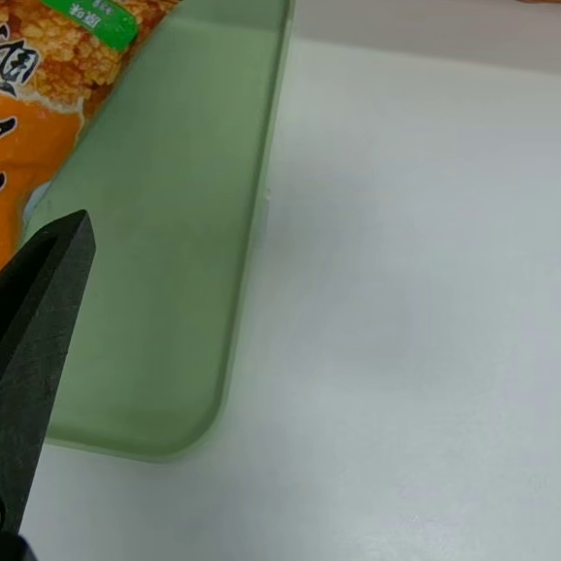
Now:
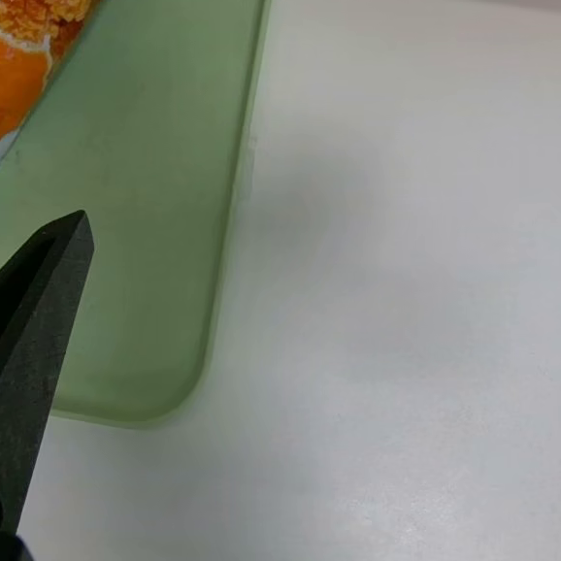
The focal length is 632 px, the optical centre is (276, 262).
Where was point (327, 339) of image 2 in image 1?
[336, 378]
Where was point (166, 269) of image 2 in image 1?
[186, 311]
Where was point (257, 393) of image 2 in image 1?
[270, 429]
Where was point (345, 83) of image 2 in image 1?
[353, 139]
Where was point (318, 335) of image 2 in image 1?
[328, 374]
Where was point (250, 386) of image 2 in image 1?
[264, 423]
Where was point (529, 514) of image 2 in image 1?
[530, 548]
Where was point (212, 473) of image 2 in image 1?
[227, 505]
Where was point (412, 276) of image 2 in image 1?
[416, 318]
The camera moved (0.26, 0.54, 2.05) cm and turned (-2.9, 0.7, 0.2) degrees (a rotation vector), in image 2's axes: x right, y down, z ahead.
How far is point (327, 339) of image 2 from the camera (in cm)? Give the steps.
Same point in image 1: (336, 378)
Lens distortion: small
With the camera's turn undone = (336, 378) rotated by (2.9, -0.7, -0.2) degrees = (328, 345)
Disparity in y = 345 - 339 = 6 px, too small to triangulate
Depth ≈ 28.9 cm
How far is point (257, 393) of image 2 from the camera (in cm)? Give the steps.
Same point in image 1: (270, 429)
Lens distortion: small
With the camera's turn undone = (270, 429) rotated by (2.9, -0.7, -0.2) degrees = (263, 395)
Disparity in x = 263 - 257 = 6 px, too small to triangulate
Depth ≈ 28.7 cm
